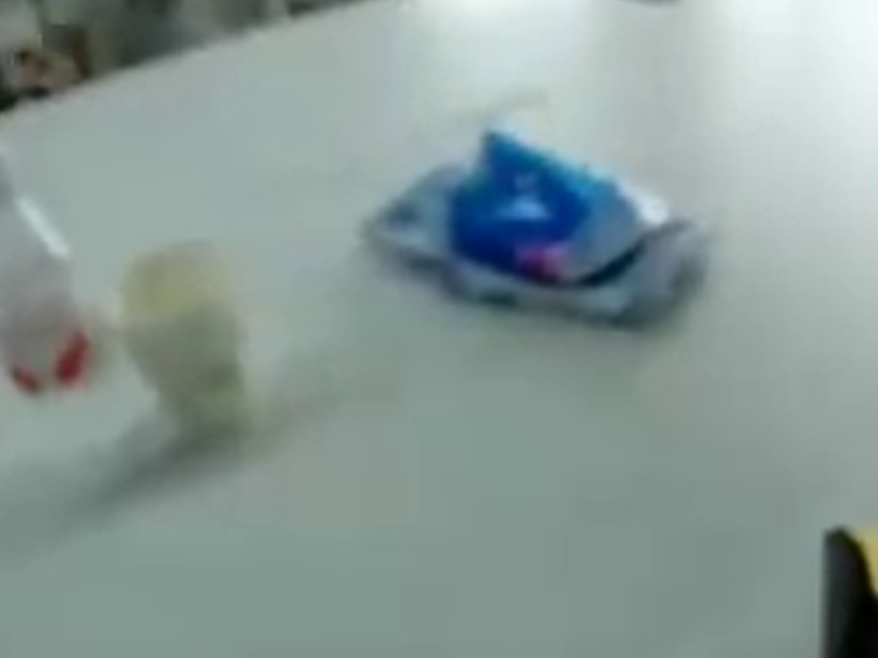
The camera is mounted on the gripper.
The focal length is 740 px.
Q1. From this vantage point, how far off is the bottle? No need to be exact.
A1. 294 mm

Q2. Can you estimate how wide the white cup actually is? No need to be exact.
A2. 53 mm

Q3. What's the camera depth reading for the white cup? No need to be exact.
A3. 325 mm

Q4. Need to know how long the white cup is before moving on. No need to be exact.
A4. 97 mm

